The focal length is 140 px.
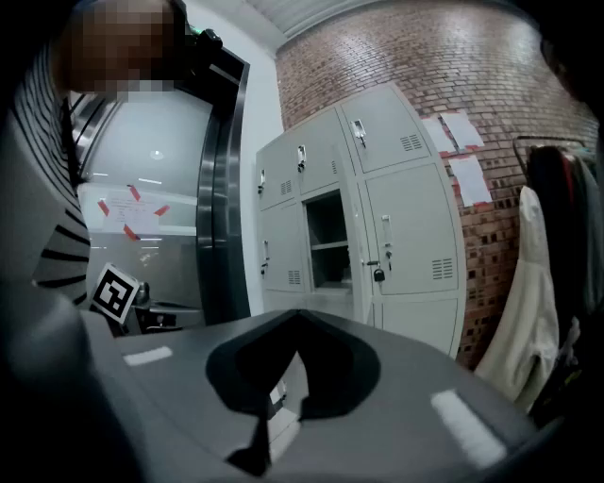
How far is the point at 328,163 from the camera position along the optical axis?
567mm

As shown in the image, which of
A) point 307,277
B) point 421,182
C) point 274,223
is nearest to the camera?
point 421,182

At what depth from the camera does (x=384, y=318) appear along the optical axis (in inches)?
16.78

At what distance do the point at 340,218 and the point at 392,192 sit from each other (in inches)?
13.15

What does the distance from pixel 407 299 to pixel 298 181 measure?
25.84 inches

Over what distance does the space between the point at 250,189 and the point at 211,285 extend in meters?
0.633

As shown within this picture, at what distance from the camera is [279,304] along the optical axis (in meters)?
0.698

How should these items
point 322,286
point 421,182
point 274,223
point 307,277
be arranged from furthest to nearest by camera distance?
1. point 274,223
2. point 322,286
3. point 307,277
4. point 421,182

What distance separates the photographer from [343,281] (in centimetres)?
73.4

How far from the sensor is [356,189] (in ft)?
1.646

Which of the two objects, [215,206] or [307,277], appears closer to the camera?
[307,277]

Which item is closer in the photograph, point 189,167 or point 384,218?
point 384,218

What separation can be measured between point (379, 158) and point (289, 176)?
0.426m

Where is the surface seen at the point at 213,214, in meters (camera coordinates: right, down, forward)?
(-0.543, -0.156, 0.786)

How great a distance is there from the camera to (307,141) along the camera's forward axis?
63.2 cm

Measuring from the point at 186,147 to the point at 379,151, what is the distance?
1113mm

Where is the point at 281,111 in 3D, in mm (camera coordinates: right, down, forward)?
(-233, -1450, 1281)

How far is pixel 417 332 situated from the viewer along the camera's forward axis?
356mm

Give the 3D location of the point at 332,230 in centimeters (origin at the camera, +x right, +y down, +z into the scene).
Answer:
(16.3, -5.1, 75.7)

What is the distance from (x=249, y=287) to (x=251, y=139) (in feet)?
3.460

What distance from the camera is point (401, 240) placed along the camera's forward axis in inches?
16.30

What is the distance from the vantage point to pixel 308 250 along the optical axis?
2.016 ft

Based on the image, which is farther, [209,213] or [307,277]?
[209,213]
